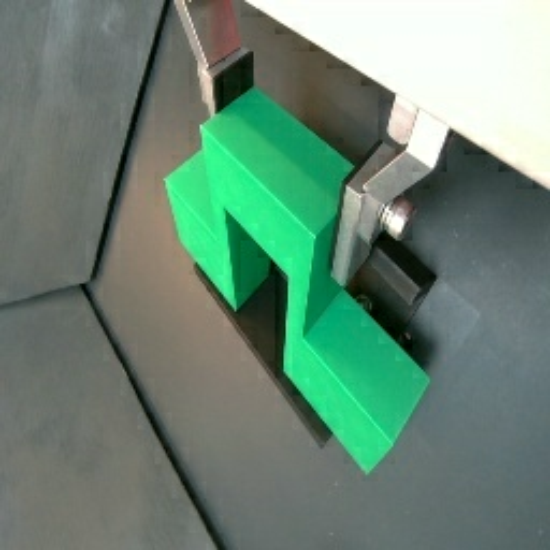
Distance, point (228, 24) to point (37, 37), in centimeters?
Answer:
about 23.9 cm
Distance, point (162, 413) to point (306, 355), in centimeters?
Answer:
about 20.8 cm
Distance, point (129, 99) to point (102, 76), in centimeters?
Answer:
about 2.6 cm
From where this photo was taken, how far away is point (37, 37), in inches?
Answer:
about 11.0 in
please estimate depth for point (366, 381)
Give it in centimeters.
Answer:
about 14.7 cm
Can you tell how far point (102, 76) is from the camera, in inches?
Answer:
about 11.5 in
